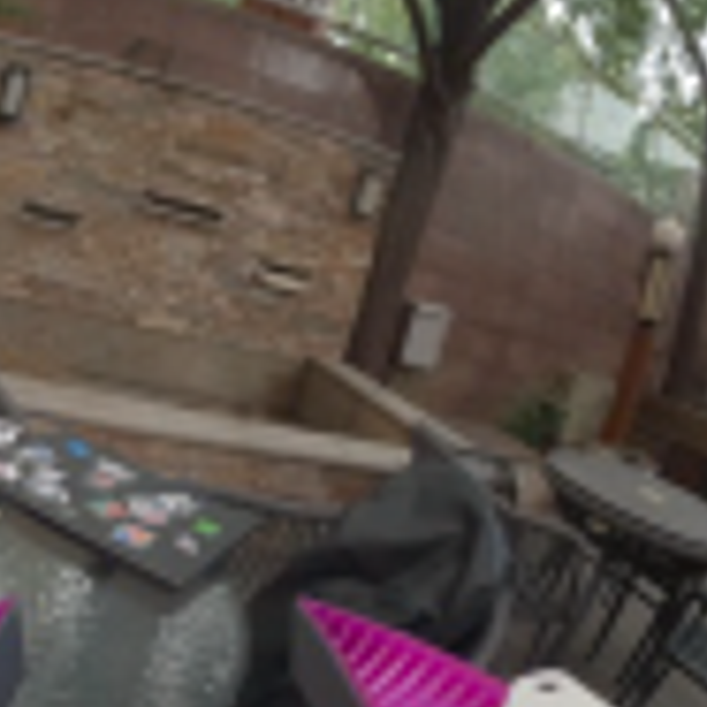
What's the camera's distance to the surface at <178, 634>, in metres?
About 0.626 m
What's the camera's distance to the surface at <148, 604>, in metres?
About 0.659 m
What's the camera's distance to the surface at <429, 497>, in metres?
About 0.886 m
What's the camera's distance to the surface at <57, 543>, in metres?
About 0.703 m
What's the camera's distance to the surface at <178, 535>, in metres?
About 0.797 m
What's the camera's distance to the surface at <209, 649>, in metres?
About 0.624 m
